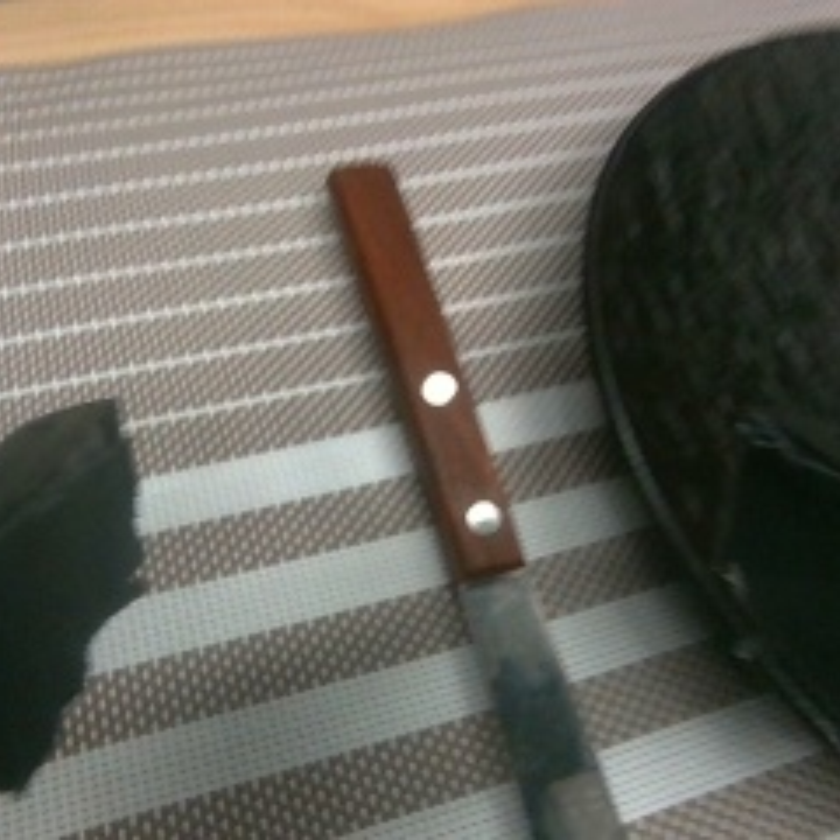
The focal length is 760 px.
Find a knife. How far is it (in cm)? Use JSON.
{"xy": [561, 778], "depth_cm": 12.0}
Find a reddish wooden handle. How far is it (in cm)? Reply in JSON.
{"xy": [463, 484], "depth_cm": 13.7}
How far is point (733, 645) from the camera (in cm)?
13.6
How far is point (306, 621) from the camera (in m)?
0.13
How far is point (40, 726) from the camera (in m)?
0.08
